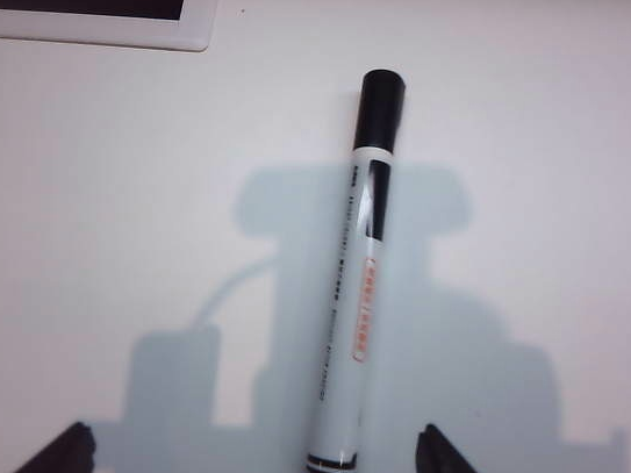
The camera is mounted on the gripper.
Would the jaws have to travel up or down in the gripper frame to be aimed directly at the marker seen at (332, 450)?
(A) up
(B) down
B

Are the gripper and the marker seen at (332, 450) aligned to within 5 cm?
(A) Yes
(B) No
B

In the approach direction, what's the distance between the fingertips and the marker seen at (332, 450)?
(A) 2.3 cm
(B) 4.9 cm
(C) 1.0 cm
B

